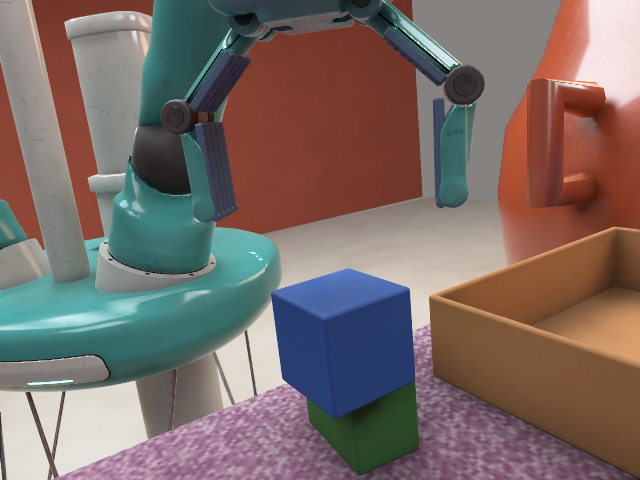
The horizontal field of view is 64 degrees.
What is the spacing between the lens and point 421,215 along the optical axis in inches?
186.37

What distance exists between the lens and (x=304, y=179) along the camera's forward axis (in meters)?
4.822

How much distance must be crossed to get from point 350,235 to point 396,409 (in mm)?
3999

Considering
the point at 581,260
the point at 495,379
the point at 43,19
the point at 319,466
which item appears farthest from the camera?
the point at 43,19

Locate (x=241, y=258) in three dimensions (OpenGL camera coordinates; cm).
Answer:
(-12.0, -2.8, -77.5)

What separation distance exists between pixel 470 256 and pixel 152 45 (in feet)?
10.011

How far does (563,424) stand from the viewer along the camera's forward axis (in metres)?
0.269

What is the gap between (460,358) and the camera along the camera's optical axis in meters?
0.325

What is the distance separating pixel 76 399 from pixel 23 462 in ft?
1.249

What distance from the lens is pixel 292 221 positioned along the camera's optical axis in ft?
15.807

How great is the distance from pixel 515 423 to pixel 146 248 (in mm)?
484

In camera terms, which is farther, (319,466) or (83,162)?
(83,162)

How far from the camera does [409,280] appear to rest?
301.3cm

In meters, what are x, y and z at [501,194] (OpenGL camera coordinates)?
(0.403, 0.101, -1.130)

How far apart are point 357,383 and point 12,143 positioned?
3981mm

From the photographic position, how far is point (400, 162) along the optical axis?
17.844ft

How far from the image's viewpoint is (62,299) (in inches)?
25.68

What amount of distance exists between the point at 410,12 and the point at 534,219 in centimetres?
483.1

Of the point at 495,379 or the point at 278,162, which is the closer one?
the point at 495,379

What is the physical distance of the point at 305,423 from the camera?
31.4 centimetres

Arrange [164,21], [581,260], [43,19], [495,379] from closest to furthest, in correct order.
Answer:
[495,379], [581,260], [164,21], [43,19]

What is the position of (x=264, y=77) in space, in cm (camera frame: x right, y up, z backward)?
(-48.5, 142.1, -445.0)

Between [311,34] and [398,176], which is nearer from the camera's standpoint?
[311,34]
